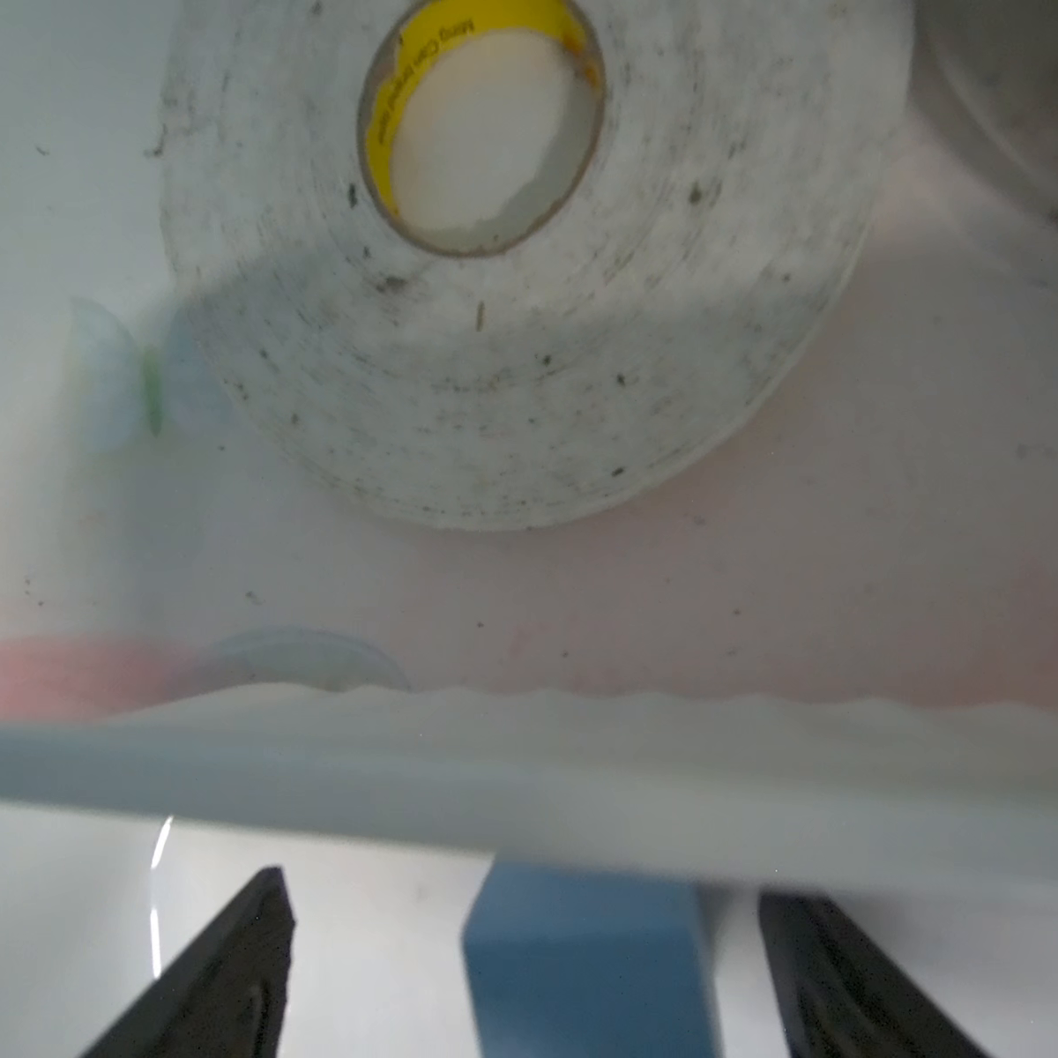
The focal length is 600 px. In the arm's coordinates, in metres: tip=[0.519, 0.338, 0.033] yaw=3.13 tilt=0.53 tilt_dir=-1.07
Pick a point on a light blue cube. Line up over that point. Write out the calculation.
Light blue cube: at (587, 961)
Where the gripper would land: (515, 888)
Error right in the image ≈ 0.014 m
Error up in the image ≈ 0.004 m
Image right, in the arm's axes = (cos(yaw), sin(yaw)) = (cos(3.13), sin(3.13)) = (-1.000, 0.012)
Image up, in the arm's axes = (-sin(yaw), cos(yaw)) = (-0.012, -1.000)
Move = error right × image right + error up × image up = 0.014 × (-1.000, 0.012) + 0.004 × (-0.012, -1.000) = (-0.014, -0.004) m
Target = tip + move = (0.519, 0.338) + (-0.014, -0.004) = (0.505, 0.334) m
Length of the move = √((-0.014)² + (-0.004)²) = 0.015 m
Lined up to begin with (within 0.02 m)? 0.015 < 0.02, so yes
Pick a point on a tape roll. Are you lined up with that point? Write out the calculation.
Tape roll: at (509, 257)
Where the gripper would land: (515, 888)
Error right in the image ≈ -0.003 m
Error up in the image ≈ 0.096 m
Image right, in the arm's axes = (cos(yaw), sin(yaw)) = (cos(3.13), sin(3.13)) = (-1.000, 0.012)
Image up, in the arm's axes = (-sin(yaw), cos(yaw)) = (-0.012, -1.000)
Move = error right × image right + error up × image up = -0.003 × (-1.000, 0.012) + 0.096 × (-0.012, -1.000) = (0.002, -0.096) m
Target = tip + move = (0.519, 0.338) + (0.002, -0.096) = (0.521, 0.242) m
Length of the move = √(0.002² + (-0.096)²) = 0.096 m
Lined up (within 0.02 m)? 0.096 ≥ 0.02, so no
